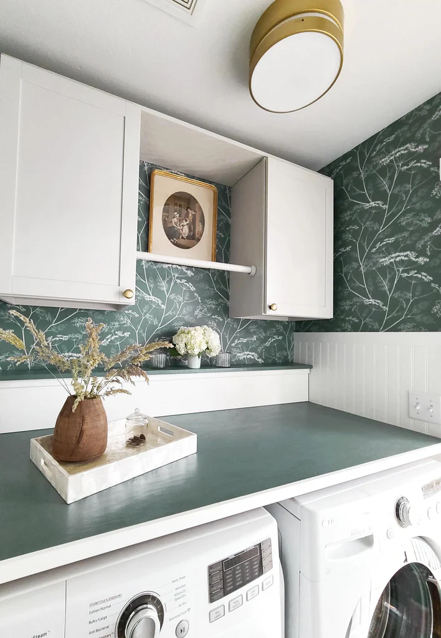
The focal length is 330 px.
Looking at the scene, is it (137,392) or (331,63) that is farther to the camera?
(137,392)

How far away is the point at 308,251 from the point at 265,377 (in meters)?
0.72

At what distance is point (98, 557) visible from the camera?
2.36 feet

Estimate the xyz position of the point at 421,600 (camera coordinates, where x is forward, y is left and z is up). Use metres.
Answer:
(1.18, -0.72, -1.00)

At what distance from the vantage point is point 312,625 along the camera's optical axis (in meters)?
0.88

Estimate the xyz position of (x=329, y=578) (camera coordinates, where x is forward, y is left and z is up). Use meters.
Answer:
(0.90, -0.30, -0.71)

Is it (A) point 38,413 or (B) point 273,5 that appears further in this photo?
(A) point 38,413

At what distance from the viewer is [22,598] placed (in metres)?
0.61

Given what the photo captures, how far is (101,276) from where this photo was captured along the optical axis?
4.14 ft

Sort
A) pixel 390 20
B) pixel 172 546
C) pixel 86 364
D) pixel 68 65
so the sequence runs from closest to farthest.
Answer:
pixel 172 546 → pixel 86 364 → pixel 390 20 → pixel 68 65

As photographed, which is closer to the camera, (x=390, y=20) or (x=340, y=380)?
(x=390, y=20)

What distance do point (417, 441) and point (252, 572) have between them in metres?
0.85

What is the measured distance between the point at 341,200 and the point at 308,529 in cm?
167

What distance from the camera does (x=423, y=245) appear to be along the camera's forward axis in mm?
1457

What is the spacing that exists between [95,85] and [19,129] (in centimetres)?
46

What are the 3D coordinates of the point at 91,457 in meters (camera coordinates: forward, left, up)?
(0.90, 0.36, -0.38)

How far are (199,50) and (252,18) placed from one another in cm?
22

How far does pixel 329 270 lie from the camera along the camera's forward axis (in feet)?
5.99

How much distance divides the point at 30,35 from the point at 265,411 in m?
1.83

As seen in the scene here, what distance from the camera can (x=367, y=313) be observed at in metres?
1.71

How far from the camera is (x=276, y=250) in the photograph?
1644 millimetres

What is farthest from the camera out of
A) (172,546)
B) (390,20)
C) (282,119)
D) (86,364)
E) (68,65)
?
(282,119)

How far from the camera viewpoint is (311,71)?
1140 millimetres
